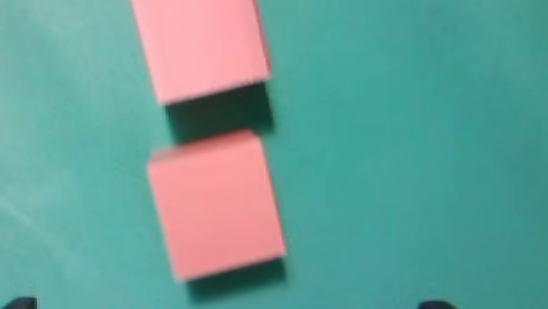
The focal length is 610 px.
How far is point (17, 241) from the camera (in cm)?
18.2
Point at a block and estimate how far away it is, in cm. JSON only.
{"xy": [211, 185], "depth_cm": 15.5}
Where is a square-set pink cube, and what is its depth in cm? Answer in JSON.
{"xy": [197, 14], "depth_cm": 14.9}
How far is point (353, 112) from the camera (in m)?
0.184
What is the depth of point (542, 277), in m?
0.197
